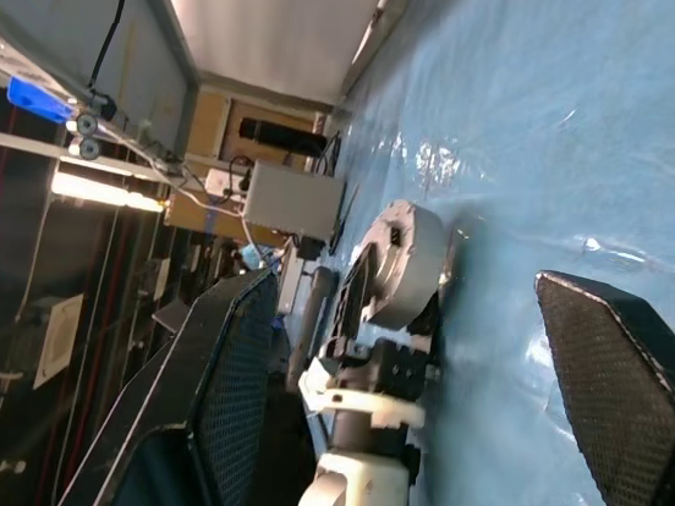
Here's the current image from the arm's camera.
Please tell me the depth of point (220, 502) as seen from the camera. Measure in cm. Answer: 6.9 centimetres
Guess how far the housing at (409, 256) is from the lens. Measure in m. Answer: 0.304 metres
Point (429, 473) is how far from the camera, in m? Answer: 0.306 metres
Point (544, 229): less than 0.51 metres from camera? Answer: yes
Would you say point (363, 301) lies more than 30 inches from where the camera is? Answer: no
